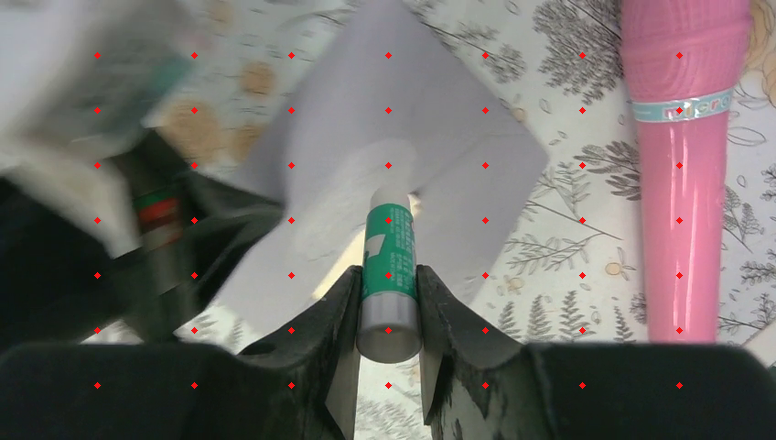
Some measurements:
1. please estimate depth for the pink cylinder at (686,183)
around 7in
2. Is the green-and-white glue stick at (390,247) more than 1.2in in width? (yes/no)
no
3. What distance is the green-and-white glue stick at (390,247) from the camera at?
around 5in
